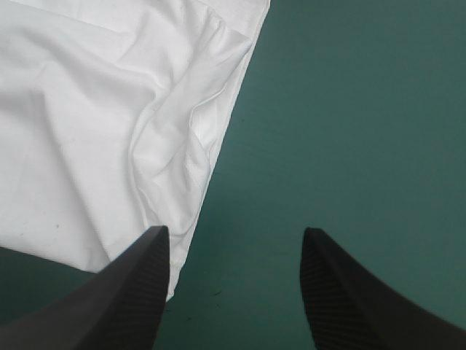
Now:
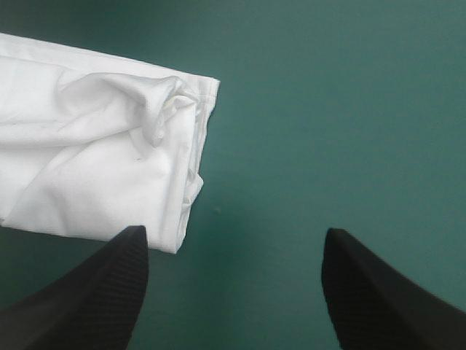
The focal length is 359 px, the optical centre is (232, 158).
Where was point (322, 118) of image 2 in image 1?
[343, 54]
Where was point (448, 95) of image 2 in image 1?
[453, 51]
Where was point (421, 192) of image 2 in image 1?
[419, 130]
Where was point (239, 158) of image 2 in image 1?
[266, 78]
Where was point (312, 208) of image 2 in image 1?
[324, 129]
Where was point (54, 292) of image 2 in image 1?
on the gripper
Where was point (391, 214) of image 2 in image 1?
[391, 144]
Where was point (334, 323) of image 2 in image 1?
on the gripper
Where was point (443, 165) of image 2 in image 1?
[440, 110]
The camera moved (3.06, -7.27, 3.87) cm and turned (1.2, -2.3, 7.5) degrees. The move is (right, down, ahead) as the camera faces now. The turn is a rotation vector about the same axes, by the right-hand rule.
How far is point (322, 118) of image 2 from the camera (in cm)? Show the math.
Same point in image 1: (343, 54)
Lens distortion: small
Without the rotation = (343, 54) rotated by (-1.2, 2.3, -7.5) degrees = (344, 46)
Parallax in y = 46 − 118 = -72 px
Pixels from centre = 46 − 158 = -112 px
Depth = (focal length × move down − pixels from centre × move ahead) ÷ parallax = (359 × (-7.27) − (-112) × 3.87) ÷ (-72) = (-2609.93 − (-433.44)) ÷ (-72) = -2176.49 ÷ (-72) = 30.2 cm
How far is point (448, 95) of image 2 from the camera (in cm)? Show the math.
Same point in image 1: (453, 51)
Lens distortion: small
Without the rotation = (453, 51) rotated by (-1.2, 2.3, -7.5) degrees = (456, 27)
Parallax in y = 27 − 95 = -68 px
Pixels from centre = 27 − 158 = -131 px
Depth = (focal length × move down − pixels from centre × move ahead) ÷ parallax = (359 × (-7.27) − (-131) × 3.87) ÷ (-68) = (-2609.93 − (-506.97)) ÷ (-68) = -2102.96 ÷ (-68) = 30.9 cm
